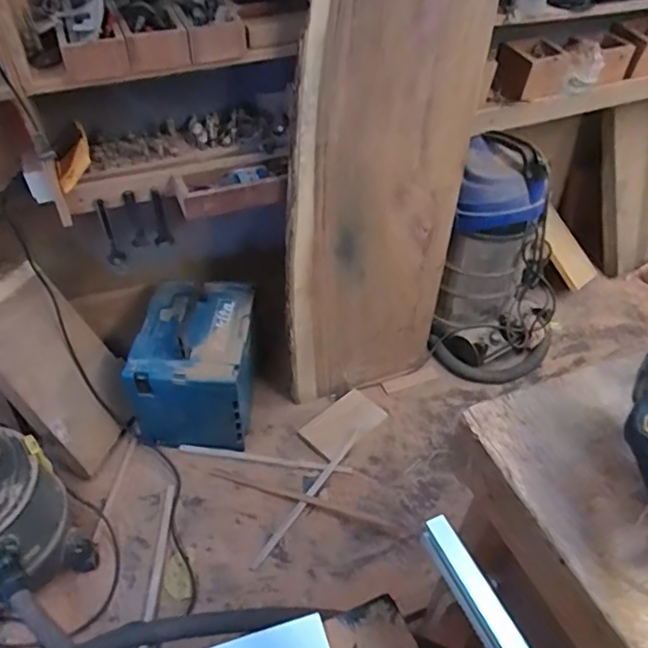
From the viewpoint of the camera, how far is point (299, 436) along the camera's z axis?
67.22 inches

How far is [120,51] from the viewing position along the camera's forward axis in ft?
3.628

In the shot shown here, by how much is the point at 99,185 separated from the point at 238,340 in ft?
1.734

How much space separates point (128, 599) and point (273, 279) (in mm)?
1107

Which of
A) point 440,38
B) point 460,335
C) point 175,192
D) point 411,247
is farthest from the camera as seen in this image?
point 460,335

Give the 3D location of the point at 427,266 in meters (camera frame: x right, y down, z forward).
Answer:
(0.312, -0.173, 1.728)

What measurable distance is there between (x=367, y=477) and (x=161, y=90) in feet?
3.840

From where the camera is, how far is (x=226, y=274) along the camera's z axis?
196.5cm

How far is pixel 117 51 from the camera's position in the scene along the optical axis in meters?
1.104

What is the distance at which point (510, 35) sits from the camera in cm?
175.3

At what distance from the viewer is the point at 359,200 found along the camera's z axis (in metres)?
1.477

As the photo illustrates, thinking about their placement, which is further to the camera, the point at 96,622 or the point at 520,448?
the point at 96,622

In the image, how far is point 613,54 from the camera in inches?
73.73

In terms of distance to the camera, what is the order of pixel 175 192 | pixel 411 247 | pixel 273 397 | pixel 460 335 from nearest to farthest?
pixel 175 192
pixel 411 247
pixel 273 397
pixel 460 335

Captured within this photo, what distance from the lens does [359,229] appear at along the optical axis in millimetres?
1533

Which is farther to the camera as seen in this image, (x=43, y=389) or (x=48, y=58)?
(x=43, y=389)

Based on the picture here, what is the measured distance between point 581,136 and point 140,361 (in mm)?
1917

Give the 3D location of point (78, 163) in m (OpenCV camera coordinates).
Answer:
(-0.558, -0.364, 1.267)

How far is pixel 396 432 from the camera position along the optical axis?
1780mm

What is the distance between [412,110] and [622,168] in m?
1.400

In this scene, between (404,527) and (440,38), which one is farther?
(404,527)

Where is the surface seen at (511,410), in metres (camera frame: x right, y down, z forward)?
(0.234, 0.109, 0.722)

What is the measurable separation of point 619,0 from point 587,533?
1.599 meters
